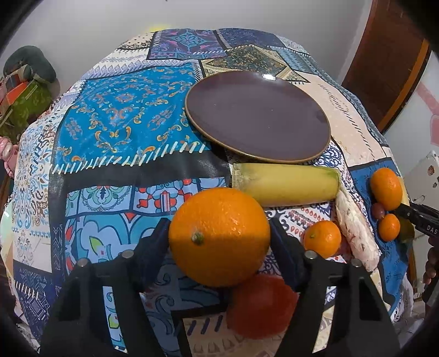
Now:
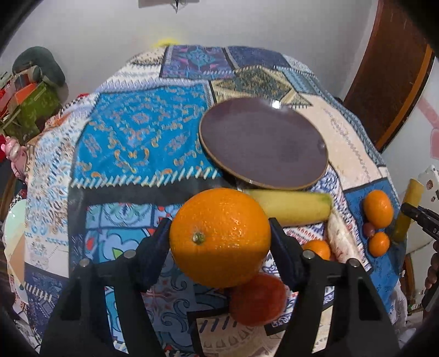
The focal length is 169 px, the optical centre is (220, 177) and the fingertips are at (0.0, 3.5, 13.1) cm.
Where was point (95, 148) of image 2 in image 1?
[76, 131]
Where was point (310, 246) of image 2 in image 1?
[317, 229]
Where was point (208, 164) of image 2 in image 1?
[195, 138]
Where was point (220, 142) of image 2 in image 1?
[209, 115]
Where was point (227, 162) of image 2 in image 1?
[216, 135]
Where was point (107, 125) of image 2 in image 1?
[89, 107]
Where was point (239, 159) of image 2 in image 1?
[230, 132]
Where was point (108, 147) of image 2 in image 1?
[89, 128]
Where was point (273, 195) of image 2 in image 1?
[271, 169]
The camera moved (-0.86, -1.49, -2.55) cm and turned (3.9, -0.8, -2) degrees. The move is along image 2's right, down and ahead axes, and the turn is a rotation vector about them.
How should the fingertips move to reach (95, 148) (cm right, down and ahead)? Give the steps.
In image 1: (76, 131)
Lens distortion: too large to triangulate
Depth by eye ≈ 18.3 cm
Right of the camera ≈ -17.2 cm
Down from the camera ≈ -3.9 cm
Offset = (right, down, depth) - fingertips = (-17.2, -3.9, 18.3) - (0.0, 3.5, 13.1) = (-17.2, -7.4, 5.2) cm
Between the fingers? no
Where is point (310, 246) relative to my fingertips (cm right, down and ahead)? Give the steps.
In image 1: (317, 229)
Lens distortion: too large to triangulate
Depth by eye ≈ 13.6 cm
Right of the camera ≈ 8.7 cm
Down from the camera ≈ 6.7 cm
Offset = (right, down, depth) - fingertips = (8.7, 6.7, 13.6) - (0.0, 3.5, 13.1) = (8.7, 3.2, 0.5) cm
Between the fingers? no
